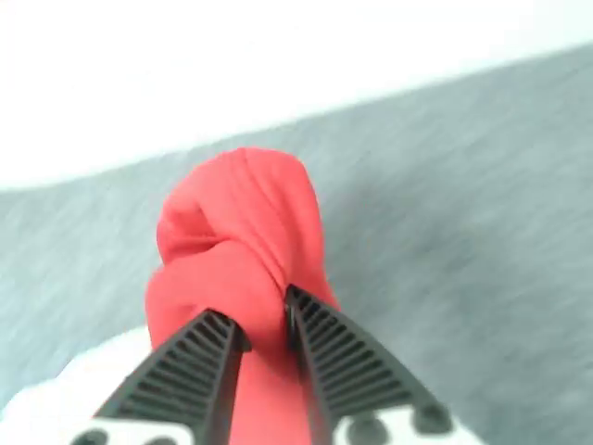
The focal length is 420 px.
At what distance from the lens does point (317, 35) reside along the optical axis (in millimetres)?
405

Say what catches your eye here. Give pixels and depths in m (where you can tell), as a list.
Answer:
- red shirt (240, 223)
- white wall (278, 56): 0.419 m

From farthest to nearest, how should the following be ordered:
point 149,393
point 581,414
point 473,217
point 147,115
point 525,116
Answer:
point 147,115 > point 525,116 > point 473,217 > point 581,414 > point 149,393

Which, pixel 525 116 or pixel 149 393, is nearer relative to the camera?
pixel 149 393

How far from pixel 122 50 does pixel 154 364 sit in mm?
380

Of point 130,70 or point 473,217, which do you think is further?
point 130,70

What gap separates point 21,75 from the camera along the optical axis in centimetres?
40.0

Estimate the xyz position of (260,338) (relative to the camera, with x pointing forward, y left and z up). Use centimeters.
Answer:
(12.1, 1.0, -3.3)

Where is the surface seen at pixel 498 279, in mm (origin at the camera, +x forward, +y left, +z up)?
(349, -169, -46)

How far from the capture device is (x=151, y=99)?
1.456 ft

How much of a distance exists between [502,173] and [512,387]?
0.19 meters

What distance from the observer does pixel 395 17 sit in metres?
0.40

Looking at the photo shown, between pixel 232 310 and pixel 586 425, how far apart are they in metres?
0.30

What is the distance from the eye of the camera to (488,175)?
1.285 ft

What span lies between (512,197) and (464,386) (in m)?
0.17

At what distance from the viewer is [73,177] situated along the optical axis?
20.03 inches

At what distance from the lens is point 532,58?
441 millimetres

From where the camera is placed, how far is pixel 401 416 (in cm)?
7.7
